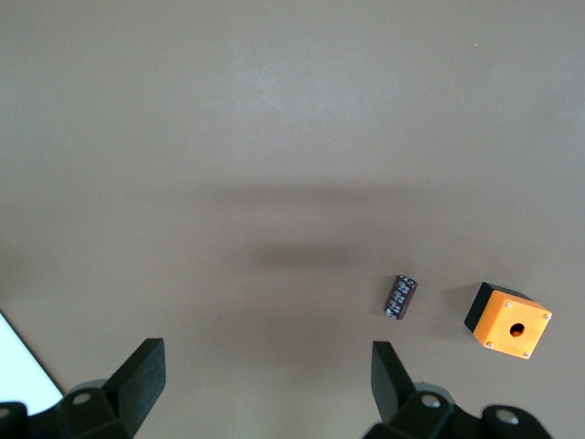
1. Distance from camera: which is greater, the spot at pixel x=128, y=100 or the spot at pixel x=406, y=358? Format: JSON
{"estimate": "spot at pixel x=406, y=358"}
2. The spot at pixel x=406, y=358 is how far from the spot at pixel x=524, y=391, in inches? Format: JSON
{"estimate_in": 8.3}
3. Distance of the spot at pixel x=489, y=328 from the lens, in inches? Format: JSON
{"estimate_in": 19.7}
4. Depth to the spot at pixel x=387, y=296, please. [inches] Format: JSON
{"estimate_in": 21.6}
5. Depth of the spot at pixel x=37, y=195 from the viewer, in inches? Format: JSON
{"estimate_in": 20.4}
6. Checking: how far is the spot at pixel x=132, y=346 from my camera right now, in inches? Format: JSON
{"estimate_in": 22.6}
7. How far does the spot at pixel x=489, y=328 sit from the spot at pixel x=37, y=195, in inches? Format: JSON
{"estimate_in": 27.0}
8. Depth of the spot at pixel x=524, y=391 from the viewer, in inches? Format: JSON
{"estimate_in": 23.0}
